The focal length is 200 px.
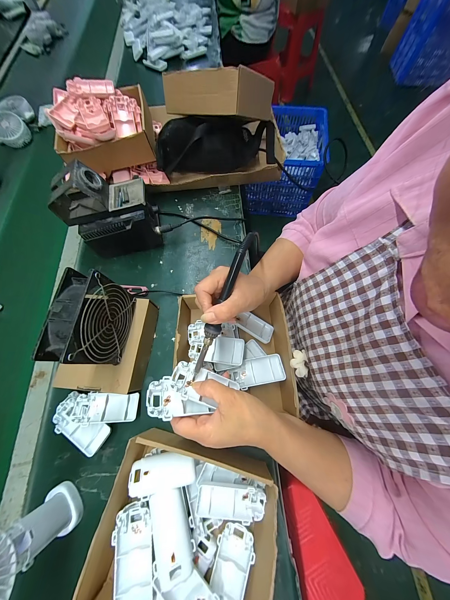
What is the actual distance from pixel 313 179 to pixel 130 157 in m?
1.012

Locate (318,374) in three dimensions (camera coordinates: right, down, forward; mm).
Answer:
(126, 100, 268)

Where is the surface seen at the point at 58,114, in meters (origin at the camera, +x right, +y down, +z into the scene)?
(-0.377, -0.422, 0.450)

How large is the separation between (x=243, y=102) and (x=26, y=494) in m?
0.797

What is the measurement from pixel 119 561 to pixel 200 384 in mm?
250

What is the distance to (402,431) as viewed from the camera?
185mm

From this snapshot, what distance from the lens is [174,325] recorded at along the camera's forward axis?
1.332 ft

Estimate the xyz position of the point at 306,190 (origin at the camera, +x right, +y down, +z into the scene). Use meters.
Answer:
(0.485, -0.650, 1.175)

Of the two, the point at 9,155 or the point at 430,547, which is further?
the point at 9,155

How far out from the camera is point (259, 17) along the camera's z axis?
1025 mm

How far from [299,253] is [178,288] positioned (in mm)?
253

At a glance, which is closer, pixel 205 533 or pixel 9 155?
pixel 205 533

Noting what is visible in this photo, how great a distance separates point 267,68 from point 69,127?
1.490m

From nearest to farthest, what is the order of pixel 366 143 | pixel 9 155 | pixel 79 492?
pixel 79 492, pixel 9 155, pixel 366 143

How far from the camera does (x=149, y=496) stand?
27.7 cm

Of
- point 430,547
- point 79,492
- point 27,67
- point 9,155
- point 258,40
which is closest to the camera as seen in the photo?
point 430,547

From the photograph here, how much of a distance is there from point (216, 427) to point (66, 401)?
0.969 feet

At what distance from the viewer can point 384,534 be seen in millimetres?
229

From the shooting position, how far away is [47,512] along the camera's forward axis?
0.877 feet

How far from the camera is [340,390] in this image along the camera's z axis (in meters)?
0.237

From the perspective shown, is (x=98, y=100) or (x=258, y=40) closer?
(x=98, y=100)

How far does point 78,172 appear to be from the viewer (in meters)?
0.338

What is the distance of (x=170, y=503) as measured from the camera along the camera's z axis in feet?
0.898
